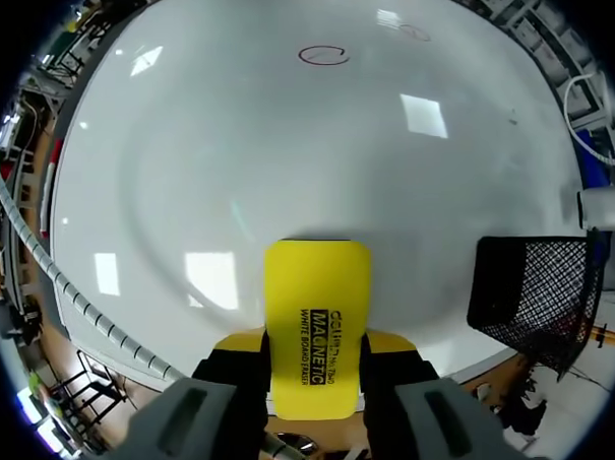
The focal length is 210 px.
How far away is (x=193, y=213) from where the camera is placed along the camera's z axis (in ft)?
0.40

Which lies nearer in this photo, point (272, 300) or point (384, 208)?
point (272, 300)

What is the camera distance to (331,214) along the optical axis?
0.399ft

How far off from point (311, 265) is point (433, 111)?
14.8 centimetres

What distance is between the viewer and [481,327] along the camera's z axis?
10.3cm

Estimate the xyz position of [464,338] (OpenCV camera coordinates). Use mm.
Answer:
(123, 85, 119)

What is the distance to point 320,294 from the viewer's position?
90 millimetres

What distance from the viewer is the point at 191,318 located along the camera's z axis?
118 mm

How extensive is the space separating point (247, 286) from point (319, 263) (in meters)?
0.05

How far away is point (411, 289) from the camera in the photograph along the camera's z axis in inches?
4.73

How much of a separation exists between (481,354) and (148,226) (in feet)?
0.95

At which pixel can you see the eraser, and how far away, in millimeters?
(318, 289), 90 millimeters

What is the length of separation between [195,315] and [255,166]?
0.336 ft

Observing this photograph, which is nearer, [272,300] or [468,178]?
[272,300]

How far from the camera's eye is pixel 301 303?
0.09m

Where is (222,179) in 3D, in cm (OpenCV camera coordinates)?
(-5.2, -3.1, 12.2)

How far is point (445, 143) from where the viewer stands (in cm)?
12.5
